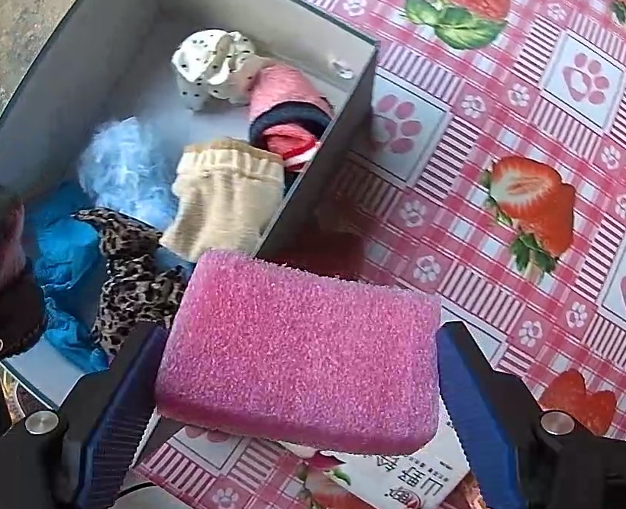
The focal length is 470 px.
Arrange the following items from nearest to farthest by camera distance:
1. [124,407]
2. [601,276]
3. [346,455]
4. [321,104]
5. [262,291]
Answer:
[124,407] < [262,291] < [346,455] < [321,104] < [601,276]

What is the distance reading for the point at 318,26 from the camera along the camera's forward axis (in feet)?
0.85

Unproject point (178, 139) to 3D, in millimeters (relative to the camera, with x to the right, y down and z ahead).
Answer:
(-102, -86, 339)

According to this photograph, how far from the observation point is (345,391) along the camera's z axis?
105 millimetres

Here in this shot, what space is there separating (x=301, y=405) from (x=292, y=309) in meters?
0.03

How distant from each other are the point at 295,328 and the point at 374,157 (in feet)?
0.79

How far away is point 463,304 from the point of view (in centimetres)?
32.0

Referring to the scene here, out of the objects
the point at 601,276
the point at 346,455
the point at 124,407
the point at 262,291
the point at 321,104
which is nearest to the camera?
the point at 124,407

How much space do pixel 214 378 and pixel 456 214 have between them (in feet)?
0.85

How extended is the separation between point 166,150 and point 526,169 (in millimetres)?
271

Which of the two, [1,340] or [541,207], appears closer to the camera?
[1,340]

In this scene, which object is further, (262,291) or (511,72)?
(511,72)

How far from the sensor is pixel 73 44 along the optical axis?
27.6cm

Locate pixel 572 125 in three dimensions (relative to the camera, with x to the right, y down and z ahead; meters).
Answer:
(0.206, -0.096, 0.320)

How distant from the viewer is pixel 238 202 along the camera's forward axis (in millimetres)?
253

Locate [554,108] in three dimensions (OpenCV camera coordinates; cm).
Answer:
(19.1, -11.0, 32.2)

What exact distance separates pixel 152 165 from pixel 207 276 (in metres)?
0.22

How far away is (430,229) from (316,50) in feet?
0.48

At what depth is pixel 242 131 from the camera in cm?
33.5

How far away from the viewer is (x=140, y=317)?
0.935 feet

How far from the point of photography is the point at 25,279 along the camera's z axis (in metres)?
0.15

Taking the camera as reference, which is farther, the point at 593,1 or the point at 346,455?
the point at 593,1

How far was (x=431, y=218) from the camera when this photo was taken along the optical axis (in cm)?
32.6
